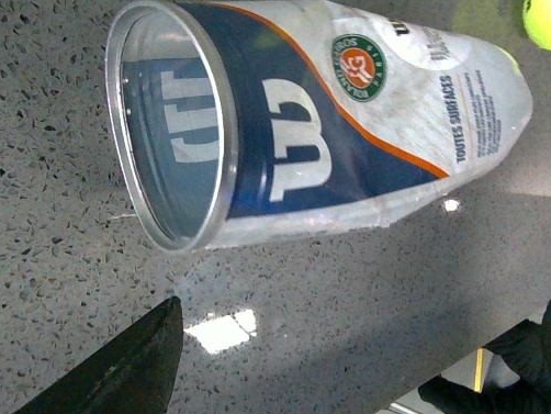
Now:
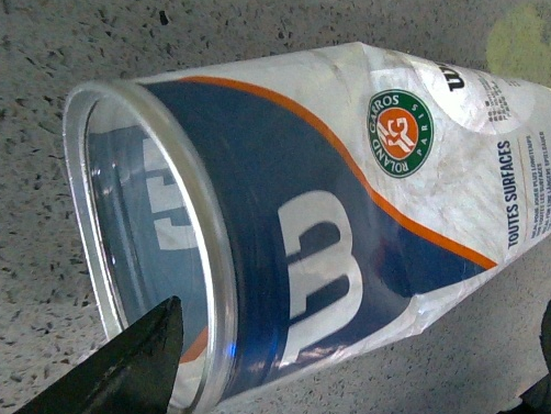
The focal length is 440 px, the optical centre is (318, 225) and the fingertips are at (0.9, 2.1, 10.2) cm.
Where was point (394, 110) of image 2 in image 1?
[353, 50]
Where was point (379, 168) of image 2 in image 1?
[343, 91]
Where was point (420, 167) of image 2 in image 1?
[378, 95]
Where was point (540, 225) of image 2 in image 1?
[484, 146]
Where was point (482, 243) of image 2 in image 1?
[434, 156]
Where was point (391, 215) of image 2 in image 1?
[355, 128]
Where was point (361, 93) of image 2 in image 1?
[326, 35]
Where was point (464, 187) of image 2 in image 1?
[415, 111]
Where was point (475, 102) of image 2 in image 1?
[419, 45]
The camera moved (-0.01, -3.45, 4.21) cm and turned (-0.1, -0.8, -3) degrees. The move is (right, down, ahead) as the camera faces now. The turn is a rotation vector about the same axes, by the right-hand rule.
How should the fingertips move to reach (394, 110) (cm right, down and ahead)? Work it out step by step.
Match in image 1: (353, 50)
Lens distortion: small
Without the rotation = (353, 50) rotated by (0.1, 0.8, 3) degrees = (368, 51)
Disparity in y = 51 - 110 = -59 px
Pixels from centre = 51 - 225 = -174 px
Depth = (focal length · move down - pixels from centre · move ahead) / disparity = (440 · (-3.45) - (-174) · 4.21) / (-59) = (-1518 - (-732.54)) / (-59) = -785.46 / (-59) = 13.3 cm
Right of the camera = (x - centre x) · depth / focal length = (394 - 318) · 13.3 / 440 = 2.3 cm
Down from the camera = (y - centre y) · depth / focal length = (110 - 225) · 13.3 / 440 = -3.5 cm
From the fingertips = (right, down, depth) - fingertips = (2.3, -3.5, 13.3) - (0.9, 2.1, 10.2) = (1.4, -5.6, 3.1) cm
Between the fingers? no
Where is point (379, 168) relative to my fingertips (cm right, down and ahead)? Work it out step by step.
Match in image 1: (343, 91)
Lens distortion: small
Without the rotation = (343, 91) rotated by (0.1, 0.8, 3) degrees = (356, 92)
Disparity in y = 92 - 168 = -76 px
Pixels from centre = 92 - 225 = -133 px
Depth = (focal length · move down - pixels from centre · move ahead) / disparity = (440 · (-3.45) - (-133) · 4.21) / (-76) = (-1518 - (-559.93)) / (-76) = -958.07 / (-76) = 12.6 cm
Right of the camera = (x - centre x) · depth / focal length = (379 - 318) · 12.6 / 440 = 1.7 cm
Down from the camera = (y - centre y) · depth / focal length = (168 - 225) · 12.6 / 440 = -1.6 cm
From the fingertips = (right, down, depth) - fingertips = (1.7, -1.6, 12.6) - (0.9, 2.1, 10.2) = (0.8, -3.7, 2.4) cm
Between the fingers? no
